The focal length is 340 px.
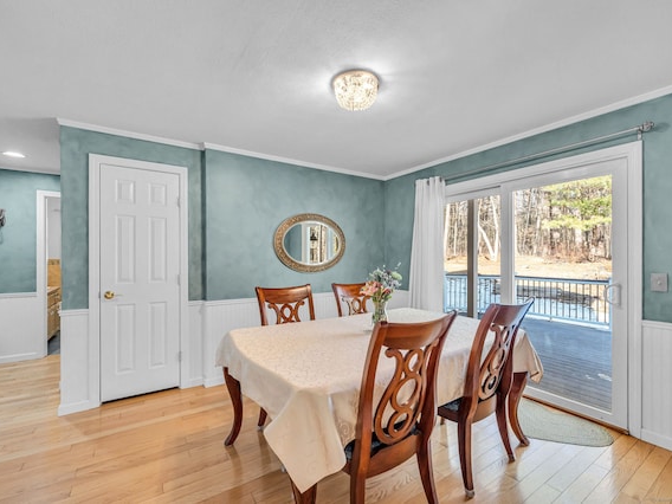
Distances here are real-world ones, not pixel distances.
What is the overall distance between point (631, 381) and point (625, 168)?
1531 millimetres

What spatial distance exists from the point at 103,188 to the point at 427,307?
3.44 m

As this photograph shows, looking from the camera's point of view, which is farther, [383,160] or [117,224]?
[383,160]

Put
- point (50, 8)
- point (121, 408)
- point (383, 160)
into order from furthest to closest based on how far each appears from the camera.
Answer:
1. point (383, 160)
2. point (121, 408)
3. point (50, 8)

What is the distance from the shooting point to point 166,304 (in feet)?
10.7

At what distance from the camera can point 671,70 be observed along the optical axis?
79.6 inches

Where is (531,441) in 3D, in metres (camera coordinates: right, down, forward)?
(1.35, 1.31, 2.32)

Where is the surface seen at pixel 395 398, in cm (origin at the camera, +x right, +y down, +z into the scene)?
(26, 63, 145)

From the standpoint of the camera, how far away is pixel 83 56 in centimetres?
186

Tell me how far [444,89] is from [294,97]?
1.02 meters

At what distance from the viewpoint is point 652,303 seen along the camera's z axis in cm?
233

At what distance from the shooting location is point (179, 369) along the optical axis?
332 cm

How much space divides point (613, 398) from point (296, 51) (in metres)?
3.23

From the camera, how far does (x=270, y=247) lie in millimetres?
3793

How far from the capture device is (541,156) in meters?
2.93

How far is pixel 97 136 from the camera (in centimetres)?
293

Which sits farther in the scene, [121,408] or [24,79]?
[121,408]

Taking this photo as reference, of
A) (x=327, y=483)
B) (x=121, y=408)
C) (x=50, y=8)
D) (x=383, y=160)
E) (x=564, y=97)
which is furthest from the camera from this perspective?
(x=383, y=160)

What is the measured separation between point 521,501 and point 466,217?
2627mm

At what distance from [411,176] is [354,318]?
7.84 feet

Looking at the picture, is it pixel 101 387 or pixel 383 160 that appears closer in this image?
pixel 101 387

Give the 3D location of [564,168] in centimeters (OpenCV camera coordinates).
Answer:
(189, -69, 279)

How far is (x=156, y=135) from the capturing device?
3.14 m
